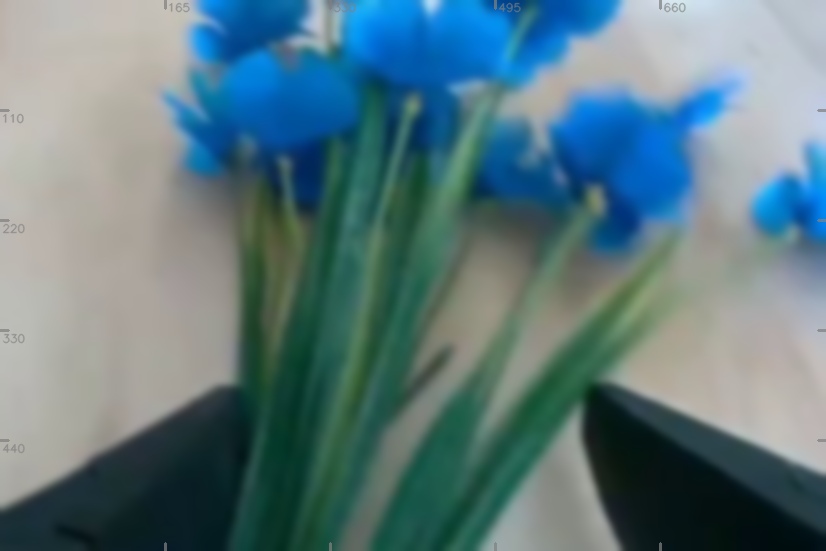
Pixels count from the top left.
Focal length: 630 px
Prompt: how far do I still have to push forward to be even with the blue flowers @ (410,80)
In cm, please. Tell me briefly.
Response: Approximately 4.5 cm.

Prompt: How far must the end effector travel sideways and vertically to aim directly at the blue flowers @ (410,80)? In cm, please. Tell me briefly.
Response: Move 0.3 cm to the right and 5.5 cm up.

